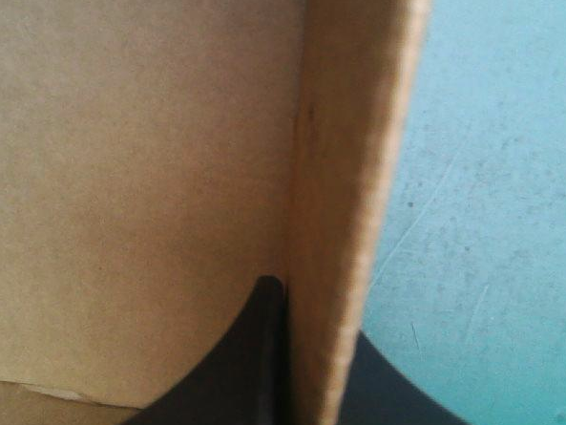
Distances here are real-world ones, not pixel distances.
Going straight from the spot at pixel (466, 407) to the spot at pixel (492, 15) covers 16.5 centimetres.
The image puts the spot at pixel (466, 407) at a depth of 20.7 centimetres.
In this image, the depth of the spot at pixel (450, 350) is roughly 20.4 centimetres.
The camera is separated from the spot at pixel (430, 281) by 20.1 centimetres.
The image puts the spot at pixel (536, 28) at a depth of 19.3 centimetres.
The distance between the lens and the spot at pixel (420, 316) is 20.2 centimetres.
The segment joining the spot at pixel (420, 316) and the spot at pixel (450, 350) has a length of 1.9 centimetres.
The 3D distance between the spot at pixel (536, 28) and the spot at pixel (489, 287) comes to 11.0 centimetres.
